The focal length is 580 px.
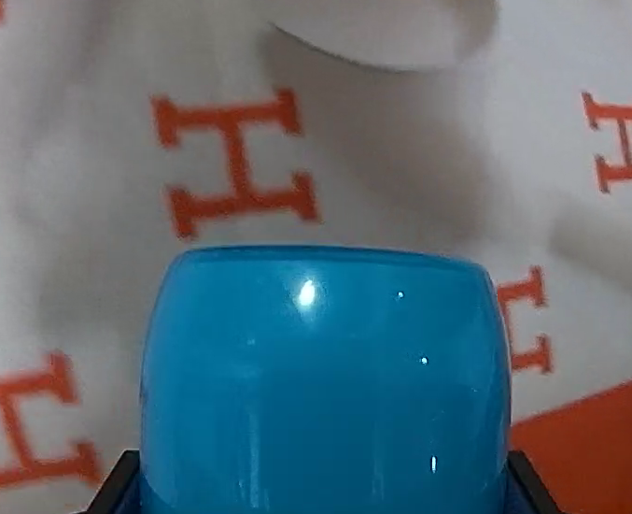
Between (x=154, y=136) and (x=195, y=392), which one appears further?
(x=154, y=136)

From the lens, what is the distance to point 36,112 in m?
0.158

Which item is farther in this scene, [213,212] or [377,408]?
[213,212]

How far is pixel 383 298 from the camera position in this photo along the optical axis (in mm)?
92

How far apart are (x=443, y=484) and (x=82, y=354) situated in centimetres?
11.9

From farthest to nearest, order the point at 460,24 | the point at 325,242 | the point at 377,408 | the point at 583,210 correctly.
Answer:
the point at 583,210 → the point at 325,242 → the point at 460,24 → the point at 377,408

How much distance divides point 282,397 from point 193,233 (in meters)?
0.099

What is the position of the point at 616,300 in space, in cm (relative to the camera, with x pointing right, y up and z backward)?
(13.7, -1.7, -23.6)

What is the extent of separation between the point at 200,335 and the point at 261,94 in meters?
0.111

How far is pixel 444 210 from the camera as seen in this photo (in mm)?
204

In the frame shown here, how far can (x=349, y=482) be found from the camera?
8.5 cm

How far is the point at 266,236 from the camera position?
18.2cm

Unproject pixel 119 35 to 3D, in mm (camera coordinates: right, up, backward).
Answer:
(-61, 71, -166)

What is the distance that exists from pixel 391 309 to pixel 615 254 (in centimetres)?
19.0

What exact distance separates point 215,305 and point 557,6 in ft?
0.717

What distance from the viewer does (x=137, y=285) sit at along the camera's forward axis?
169mm

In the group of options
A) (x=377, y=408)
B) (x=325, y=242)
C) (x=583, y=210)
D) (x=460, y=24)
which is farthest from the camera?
(x=583, y=210)

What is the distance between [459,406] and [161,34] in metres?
0.144

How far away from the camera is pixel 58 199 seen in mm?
161

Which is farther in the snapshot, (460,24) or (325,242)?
(325,242)

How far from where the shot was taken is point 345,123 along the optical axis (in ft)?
0.628

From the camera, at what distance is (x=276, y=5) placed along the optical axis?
6.77 inches

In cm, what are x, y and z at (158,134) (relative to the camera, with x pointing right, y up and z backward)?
(-4.8, 3.9, -17.1)
